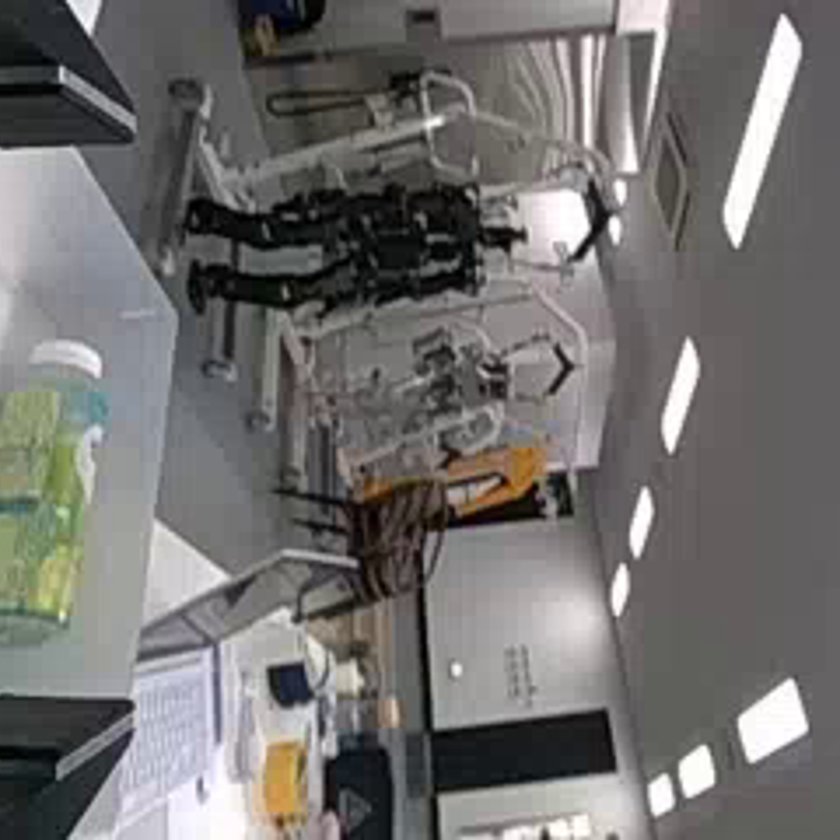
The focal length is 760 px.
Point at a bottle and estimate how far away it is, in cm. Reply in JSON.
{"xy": [22, 565], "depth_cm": 39.6}
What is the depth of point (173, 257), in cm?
281.5
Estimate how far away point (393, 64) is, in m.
4.421
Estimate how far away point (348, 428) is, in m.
4.924
